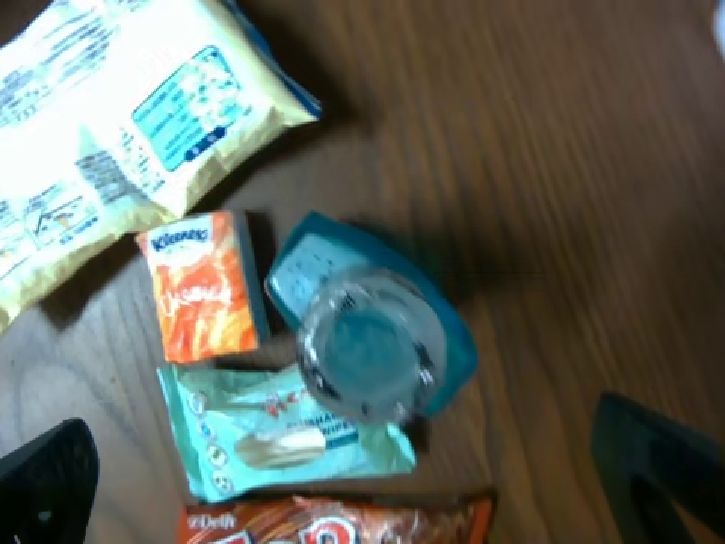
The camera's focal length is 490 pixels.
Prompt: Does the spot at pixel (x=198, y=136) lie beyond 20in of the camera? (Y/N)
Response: N.

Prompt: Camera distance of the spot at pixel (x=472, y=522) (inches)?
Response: About 10.5in.

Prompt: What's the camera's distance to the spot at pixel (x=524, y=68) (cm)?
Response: About 26.6cm.

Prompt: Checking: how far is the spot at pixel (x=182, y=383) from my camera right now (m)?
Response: About 0.240m.

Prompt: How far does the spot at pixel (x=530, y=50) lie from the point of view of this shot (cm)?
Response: About 26.5cm.

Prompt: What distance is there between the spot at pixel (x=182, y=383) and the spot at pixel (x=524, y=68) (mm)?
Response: About 242mm.

